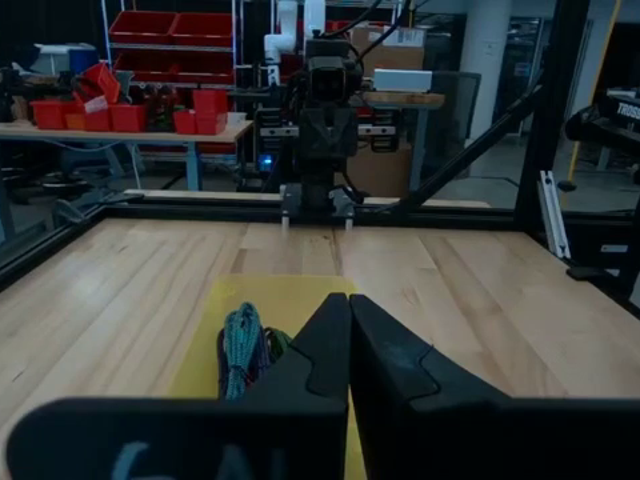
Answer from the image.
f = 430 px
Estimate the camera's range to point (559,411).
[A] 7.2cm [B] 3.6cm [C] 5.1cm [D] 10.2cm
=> [B]
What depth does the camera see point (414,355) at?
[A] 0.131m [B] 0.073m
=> [B]
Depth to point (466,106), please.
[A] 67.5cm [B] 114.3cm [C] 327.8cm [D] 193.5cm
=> [C]
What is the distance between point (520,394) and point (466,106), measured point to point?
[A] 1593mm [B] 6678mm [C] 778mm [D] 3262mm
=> [D]
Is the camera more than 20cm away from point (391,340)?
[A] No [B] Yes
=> [A]
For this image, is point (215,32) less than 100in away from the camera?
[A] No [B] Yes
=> [A]
